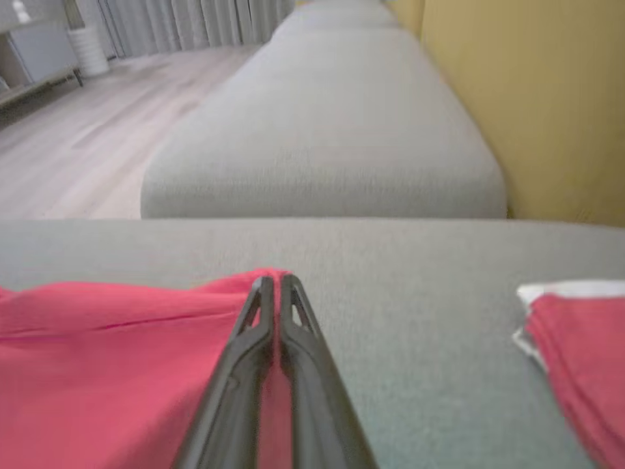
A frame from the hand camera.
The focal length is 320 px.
The range from the camera to point (500, 23) is 60cm.
Relative to the camera, point (386, 160) sits at a depth of 45cm.
The camera is separated from point (502, 60) by 58cm.
As the crow flies, point (515, 161) to point (612, 318) is 38cm.
The range from the camera to point (249, 64) is 91cm.
The estimated depth of point (612, 318) from the camera is 19cm.
Measured from the camera, point (515, 161) is 51cm away.
From where the picture was taken, point (600, 331) is about 18cm away.
